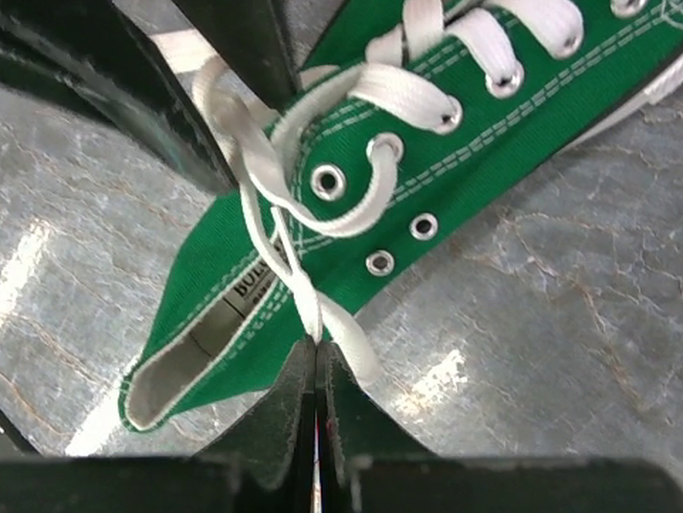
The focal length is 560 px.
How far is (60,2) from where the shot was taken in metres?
0.08

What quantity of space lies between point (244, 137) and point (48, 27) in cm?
6.4

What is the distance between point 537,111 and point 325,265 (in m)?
0.07

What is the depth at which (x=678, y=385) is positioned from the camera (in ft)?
0.62

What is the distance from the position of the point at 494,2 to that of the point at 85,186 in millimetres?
192

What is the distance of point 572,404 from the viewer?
200mm

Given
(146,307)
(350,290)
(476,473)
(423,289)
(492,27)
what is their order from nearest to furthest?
(476,473) < (492,27) < (350,290) < (423,289) < (146,307)

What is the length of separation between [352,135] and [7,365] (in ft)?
0.81

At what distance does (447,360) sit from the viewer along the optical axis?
0.692 feet

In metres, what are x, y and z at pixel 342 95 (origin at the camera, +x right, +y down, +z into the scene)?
(0.000, -0.040, 0.140)

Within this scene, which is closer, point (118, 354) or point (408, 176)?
point (408, 176)

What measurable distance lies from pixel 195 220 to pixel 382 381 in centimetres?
10.2

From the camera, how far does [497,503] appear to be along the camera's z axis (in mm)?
32

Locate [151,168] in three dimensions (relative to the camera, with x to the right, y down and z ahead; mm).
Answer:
(-81, -37, 236)

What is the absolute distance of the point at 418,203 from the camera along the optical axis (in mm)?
157

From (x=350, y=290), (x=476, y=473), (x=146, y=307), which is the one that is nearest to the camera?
(x=476, y=473)

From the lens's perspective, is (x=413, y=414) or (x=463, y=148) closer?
(x=463, y=148)

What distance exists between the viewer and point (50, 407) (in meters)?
0.28

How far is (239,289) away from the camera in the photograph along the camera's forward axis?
0.17m

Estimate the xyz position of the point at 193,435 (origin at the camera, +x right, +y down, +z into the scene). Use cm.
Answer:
(-6.9, 8.4, 25.4)

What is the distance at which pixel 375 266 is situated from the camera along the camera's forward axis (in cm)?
17.3

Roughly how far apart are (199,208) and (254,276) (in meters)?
0.07

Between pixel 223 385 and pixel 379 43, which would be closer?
pixel 379 43
